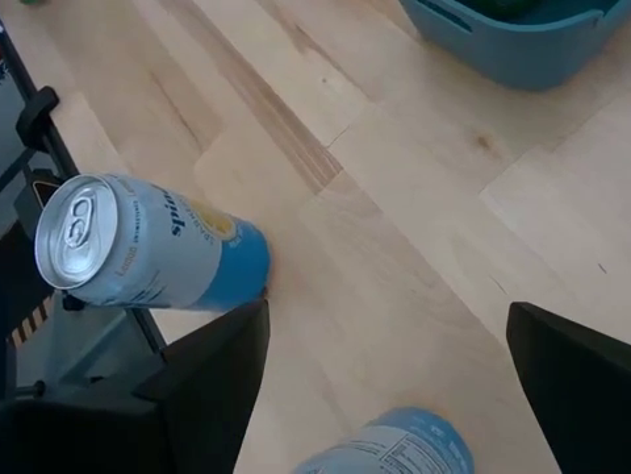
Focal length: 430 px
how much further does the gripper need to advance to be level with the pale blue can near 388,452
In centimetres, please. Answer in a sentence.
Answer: Counting only the direction the gripper points, the pale blue can near 388,452 is ahead of the jaw tips by 2 cm.
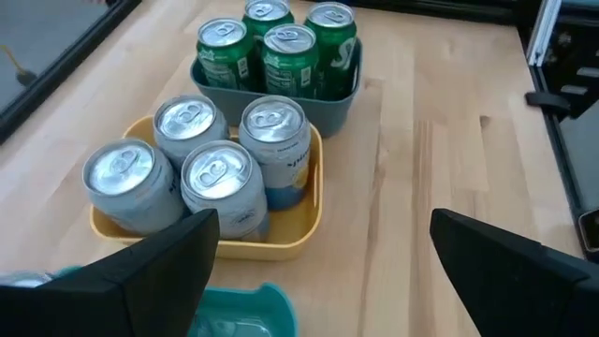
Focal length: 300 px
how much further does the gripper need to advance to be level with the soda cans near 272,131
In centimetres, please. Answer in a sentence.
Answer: Counting only the direction the gripper points, the soda cans near 272,131 is ahead of the jaw tips by 16 cm.
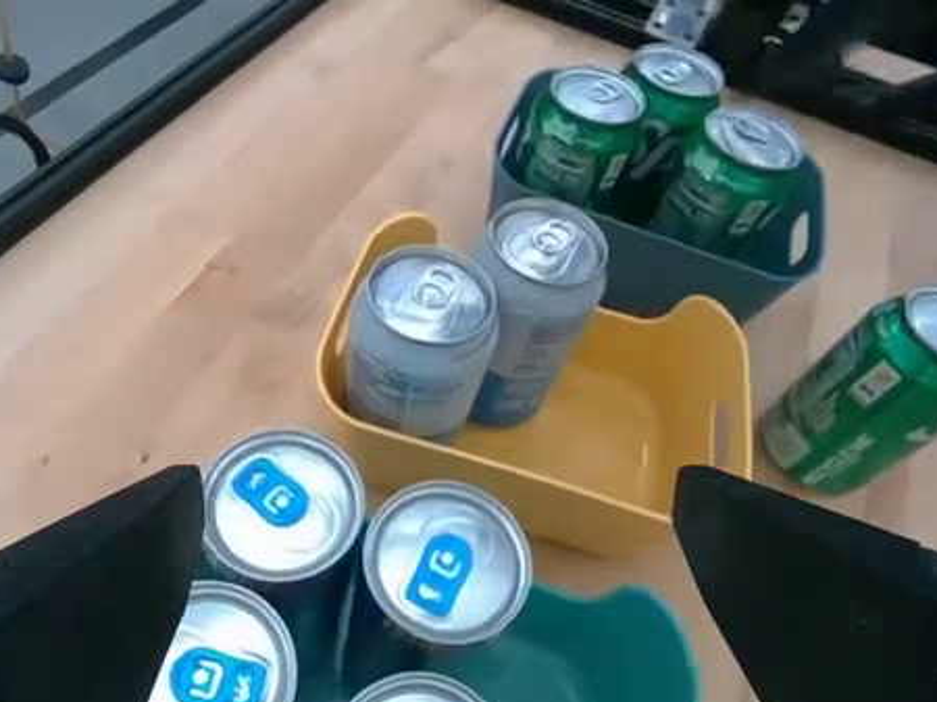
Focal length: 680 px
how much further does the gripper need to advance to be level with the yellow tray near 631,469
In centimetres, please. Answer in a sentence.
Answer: Counting only the direction the gripper points, the yellow tray near 631,469 is ahead of the jaw tips by 25 cm.
